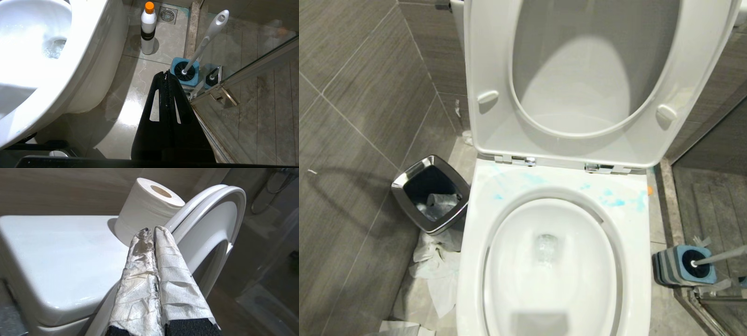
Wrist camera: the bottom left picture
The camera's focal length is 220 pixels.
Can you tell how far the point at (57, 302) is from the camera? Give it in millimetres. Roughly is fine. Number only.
226
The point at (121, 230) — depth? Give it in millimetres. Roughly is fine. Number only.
378
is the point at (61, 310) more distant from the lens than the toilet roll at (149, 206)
no
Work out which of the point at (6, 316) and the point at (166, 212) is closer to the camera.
point at (6, 316)
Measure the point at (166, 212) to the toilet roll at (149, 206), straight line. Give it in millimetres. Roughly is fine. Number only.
29
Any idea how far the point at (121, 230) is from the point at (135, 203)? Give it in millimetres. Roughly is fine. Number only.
54
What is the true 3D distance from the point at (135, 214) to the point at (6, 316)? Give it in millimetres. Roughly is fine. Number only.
228
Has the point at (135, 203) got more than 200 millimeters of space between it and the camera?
yes
